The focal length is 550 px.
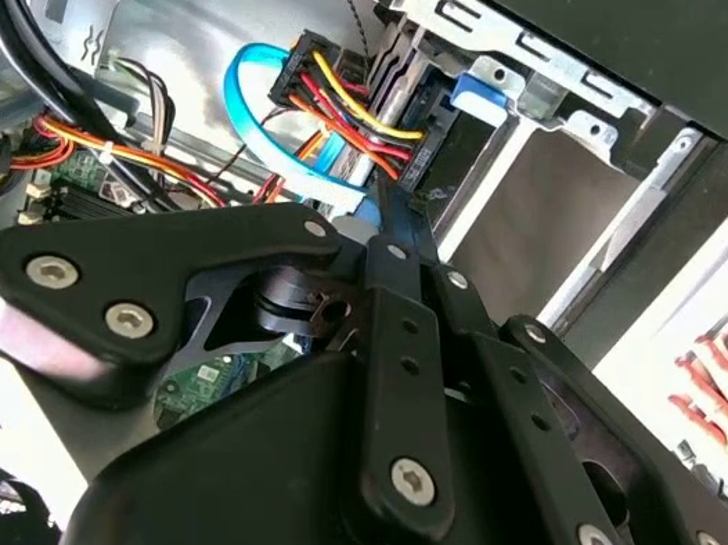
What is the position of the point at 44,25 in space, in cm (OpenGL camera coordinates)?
(-14.3, 11.1, -23.5)

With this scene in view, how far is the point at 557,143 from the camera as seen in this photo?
0.272 m

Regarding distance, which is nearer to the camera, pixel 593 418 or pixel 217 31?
pixel 593 418

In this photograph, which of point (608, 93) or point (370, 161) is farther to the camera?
point (370, 161)

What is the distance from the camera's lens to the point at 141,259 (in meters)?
0.081

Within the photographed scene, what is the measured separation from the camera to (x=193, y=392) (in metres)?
0.398

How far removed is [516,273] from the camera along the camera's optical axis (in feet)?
0.876

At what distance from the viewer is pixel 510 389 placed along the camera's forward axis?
0.294ft

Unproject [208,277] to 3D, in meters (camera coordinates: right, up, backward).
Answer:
(-0.025, -0.001, -0.089)

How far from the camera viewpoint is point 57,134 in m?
0.225

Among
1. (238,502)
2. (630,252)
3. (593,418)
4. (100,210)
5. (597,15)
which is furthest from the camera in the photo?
(100,210)

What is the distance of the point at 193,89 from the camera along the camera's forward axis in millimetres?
310

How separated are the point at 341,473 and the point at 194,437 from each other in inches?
0.73

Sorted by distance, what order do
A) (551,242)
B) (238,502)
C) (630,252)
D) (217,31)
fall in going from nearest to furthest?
1. (238,502)
2. (630,252)
3. (551,242)
4. (217,31)

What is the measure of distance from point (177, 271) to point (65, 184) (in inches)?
10.96

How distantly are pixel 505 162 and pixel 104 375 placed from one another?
14.4 cm

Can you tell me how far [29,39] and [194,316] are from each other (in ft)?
0.507

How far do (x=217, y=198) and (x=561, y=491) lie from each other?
0.721 feet

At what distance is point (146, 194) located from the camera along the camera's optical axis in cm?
25.6

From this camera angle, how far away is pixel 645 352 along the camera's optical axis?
0.419m

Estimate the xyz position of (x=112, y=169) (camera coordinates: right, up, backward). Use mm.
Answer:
(-114, 47, -242)
